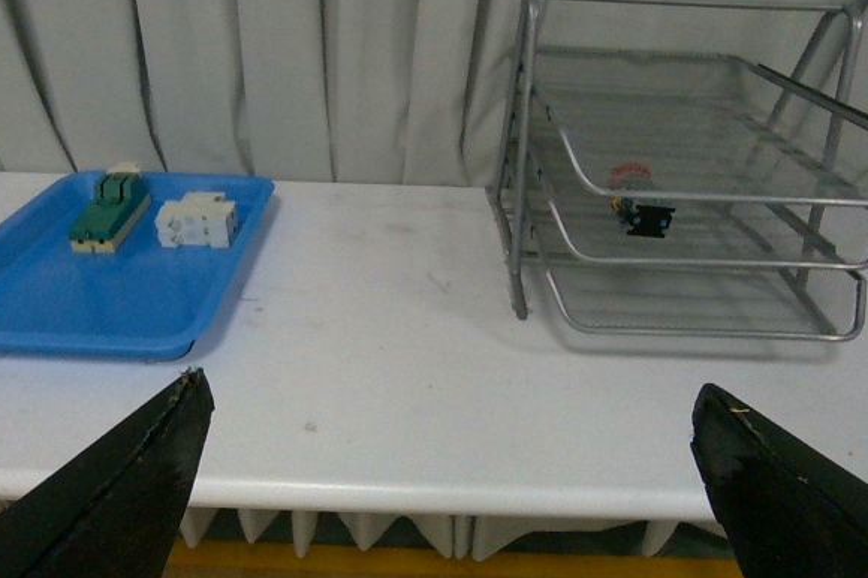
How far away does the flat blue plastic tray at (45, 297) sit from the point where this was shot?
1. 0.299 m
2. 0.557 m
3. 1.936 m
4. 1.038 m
2.
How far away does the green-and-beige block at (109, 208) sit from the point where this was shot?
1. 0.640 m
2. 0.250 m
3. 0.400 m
1.
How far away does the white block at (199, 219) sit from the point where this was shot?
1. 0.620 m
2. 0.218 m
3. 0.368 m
1.
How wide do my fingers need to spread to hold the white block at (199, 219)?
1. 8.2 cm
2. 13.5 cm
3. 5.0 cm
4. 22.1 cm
1.
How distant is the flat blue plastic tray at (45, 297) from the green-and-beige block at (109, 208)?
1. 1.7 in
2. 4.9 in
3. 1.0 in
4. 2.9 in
2.
